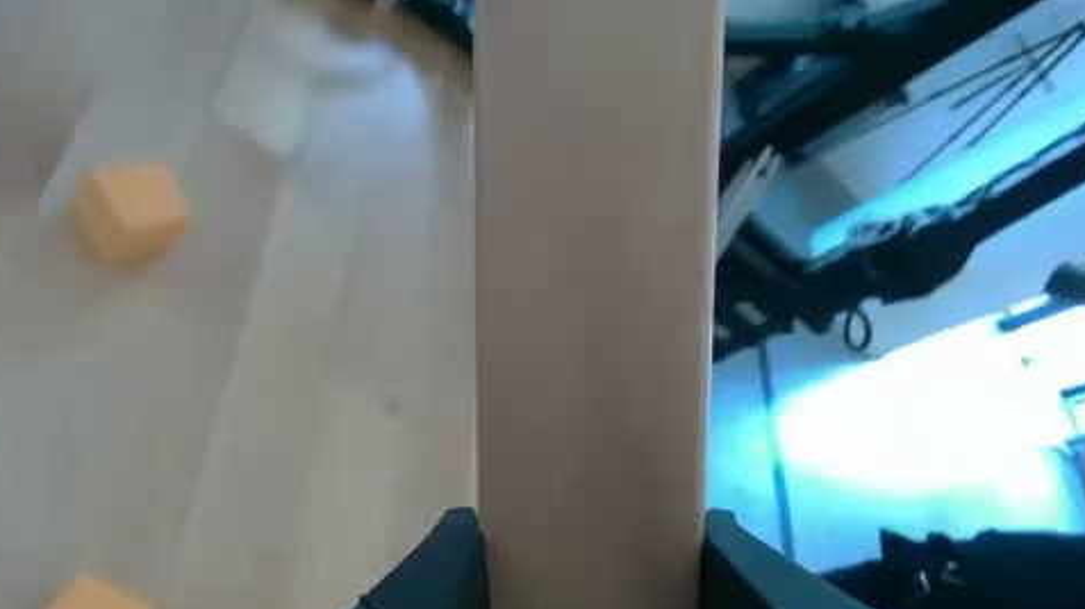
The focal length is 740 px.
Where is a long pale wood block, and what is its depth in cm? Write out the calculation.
Position in the image: (592, 296)
Endpoints: (478, 406), (706, 406)
Size in the image = 706 - 478 = 228 px
True size: about 3.1 cm
Distance from the camera = focal length * true size / size in the image = 740 * 3.1 / 228 = 10.1 cm
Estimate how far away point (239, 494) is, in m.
0.33
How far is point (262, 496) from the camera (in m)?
0.34
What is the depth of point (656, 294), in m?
0.10
